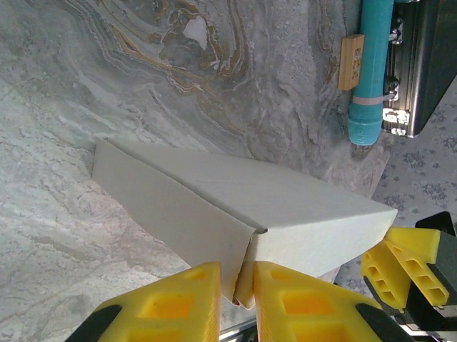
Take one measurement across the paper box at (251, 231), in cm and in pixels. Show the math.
Real size ≈ 15.7 cm
Edge pixels: (92, 172), (339, 264)
Size in the image = √((339 - 92)² + (264 - 172)²) = 264 px
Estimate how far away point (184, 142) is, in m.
0.218
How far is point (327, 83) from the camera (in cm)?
33.6
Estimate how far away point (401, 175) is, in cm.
68.0
